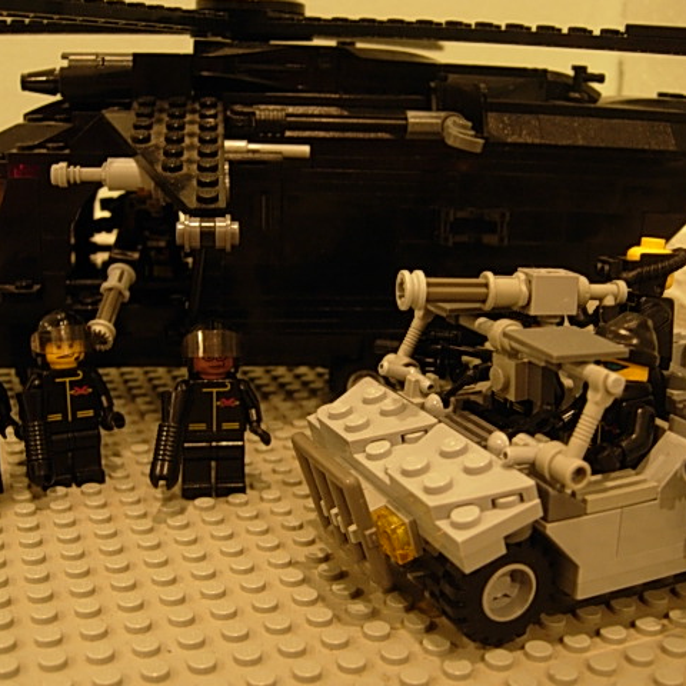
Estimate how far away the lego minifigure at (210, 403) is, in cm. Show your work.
Opposite edges: (223, 328), (198, 498)
Actual size ≈ 4.2 cm
Size in pixels = √((223 − 198)² + (498 − 328)²) = 172 px
Focal length ≈ 950 px
Distance = focal length × actual size ÷ size in pixels = 950 × 4.2 ÷ 172 = 23.2 cm
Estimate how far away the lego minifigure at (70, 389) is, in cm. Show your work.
Opposite edges: (58, 310), (81, 486)
Actual size ≈ 4.3 cm
Size in pixels = √((81 − 58)² + (486 − 310)²) = 177 px
Distance = focal length × actual size ÷ size in pixels = 950 × 4.3 ÷ 177 = 23.1 cm
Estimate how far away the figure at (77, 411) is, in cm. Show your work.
Opposite edges: (57, 311), (80, 486)
Actual size ≈ 4.3 cm
Size in pixels = √((80 − 57)² + (486 − 311)²) = 177 px
Distance = focal length × actual size ÷ size in pixels = 950 × 4.3 ÷ 177 = 23.1 cm
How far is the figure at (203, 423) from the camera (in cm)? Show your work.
Opposite edges: (209, 328), (209, 497)
Actual size ≈ 4.2 cm
Size in pixels = 497 − 328 = 169 px
Distance = focal length × actual size ÷ size in pixels = 950 × 4.2 ÷ 169 = 23.6 cm
